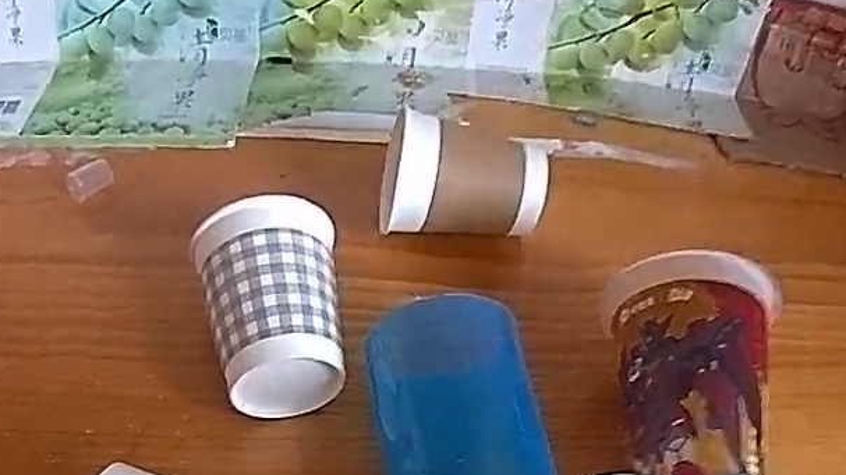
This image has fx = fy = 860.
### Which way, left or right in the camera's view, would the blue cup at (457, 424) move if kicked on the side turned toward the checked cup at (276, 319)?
right

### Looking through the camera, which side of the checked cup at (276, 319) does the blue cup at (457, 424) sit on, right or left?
right

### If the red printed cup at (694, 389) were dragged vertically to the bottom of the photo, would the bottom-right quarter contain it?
yes

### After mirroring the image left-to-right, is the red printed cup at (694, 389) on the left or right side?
left

